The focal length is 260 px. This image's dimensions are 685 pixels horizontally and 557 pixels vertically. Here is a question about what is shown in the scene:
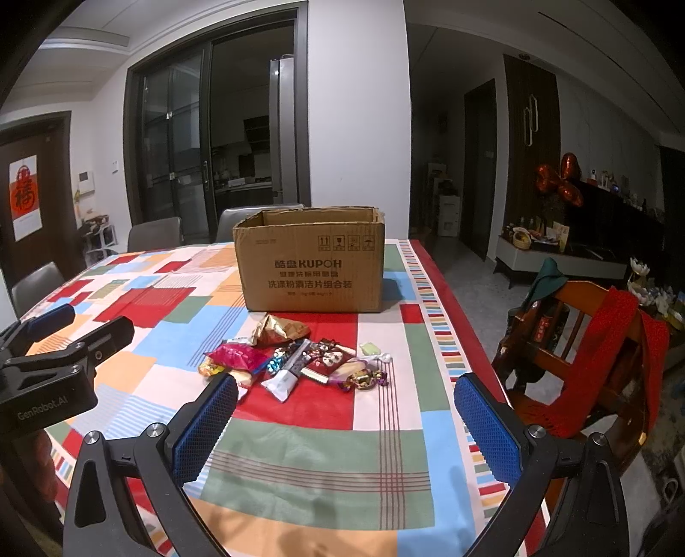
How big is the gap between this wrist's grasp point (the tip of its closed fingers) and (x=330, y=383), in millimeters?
185

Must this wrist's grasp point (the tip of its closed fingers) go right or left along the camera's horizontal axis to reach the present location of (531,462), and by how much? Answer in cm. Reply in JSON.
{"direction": "right", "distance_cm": 5.0}

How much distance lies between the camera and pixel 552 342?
0.468 m

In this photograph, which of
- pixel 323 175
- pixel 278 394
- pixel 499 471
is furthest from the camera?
pixel 323 175

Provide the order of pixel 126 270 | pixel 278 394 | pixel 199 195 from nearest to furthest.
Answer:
1. pixel 278 394
2. pixel 126 270
3. pixel 199 195

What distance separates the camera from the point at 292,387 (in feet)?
0.951

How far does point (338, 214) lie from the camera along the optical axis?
0.498 m

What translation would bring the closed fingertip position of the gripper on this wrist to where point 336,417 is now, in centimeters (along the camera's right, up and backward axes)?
(-1.2, -9.2, -12.6)

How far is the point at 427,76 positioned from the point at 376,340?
147.95 inches

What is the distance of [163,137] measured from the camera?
1.384m

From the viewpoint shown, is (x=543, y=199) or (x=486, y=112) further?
(x=486, y=112)

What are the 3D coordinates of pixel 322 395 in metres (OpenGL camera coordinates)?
(-0.027, -0.114, -0.284)

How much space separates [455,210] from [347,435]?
3.731m

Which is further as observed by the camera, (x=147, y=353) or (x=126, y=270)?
(x=126, y=270)

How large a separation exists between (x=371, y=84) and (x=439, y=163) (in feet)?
8.994

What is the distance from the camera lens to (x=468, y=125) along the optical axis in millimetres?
2626

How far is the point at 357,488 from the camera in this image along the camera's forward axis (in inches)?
7.24

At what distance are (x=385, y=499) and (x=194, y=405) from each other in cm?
18.7

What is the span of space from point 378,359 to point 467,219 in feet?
11.348

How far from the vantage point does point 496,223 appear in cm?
235.8

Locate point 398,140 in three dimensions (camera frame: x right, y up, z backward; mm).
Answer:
(300, 894, -1319)

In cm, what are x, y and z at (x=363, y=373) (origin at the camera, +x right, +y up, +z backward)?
(1.9, -9.0, -29.2)

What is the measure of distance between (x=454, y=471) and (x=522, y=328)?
0.403 m

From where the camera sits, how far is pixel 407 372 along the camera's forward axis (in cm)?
31.3

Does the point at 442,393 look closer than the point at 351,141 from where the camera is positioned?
Yes

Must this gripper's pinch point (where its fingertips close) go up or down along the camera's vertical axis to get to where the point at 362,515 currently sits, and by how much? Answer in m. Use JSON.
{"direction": "down", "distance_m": 0.144}

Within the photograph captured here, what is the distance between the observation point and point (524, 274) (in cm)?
213.9
